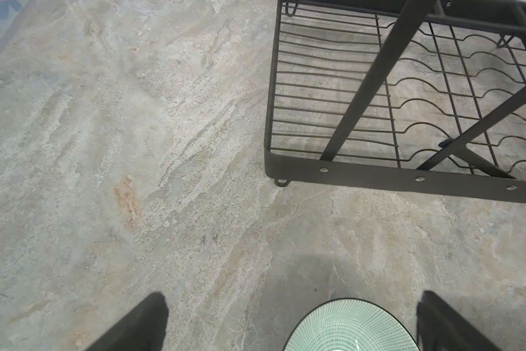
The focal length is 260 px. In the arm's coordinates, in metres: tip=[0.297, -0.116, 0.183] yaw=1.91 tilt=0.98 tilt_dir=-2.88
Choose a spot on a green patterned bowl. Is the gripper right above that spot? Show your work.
Green patterned bowl: at (348, 342)
Where the gripper would land: (270, 309)
Error right in the image ~ 0.069 m
Error up in the image ~ -0.024 m
Image right, in the arm's axes = (cos(yaw), sin(yaw)) = (cos(1.91), sin(1.91)) = (-0.333, 0.943)
Image up, in the arm's axes = (-sin(yaw), cos(yaw)) = (-0.943, -0.333)
Move = error right * image right + error up * image up = 0.069 * (-0.333, 0.943) + (-0.024) * (-0.943, -0.333) = (0.000, 0.073) m
Target = tip + move = (0.297, -0.116) + (0.000, 0.073) = (0.297, -0.043) m
Length of the move = sqrt(0.000**2 + 0.073**2) = 0.073 m
Lined up (within 0.02 m)? 0.073 >= 0.02, so no
